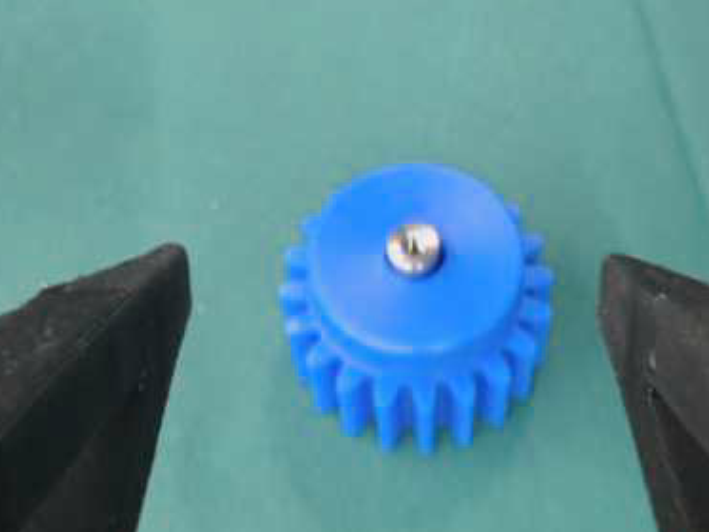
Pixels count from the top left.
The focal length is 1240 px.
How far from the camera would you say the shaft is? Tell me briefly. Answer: 27.8 centimetres.
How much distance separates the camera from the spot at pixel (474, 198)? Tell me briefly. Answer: Roughly 28.6 centimetres from the viewpoint.
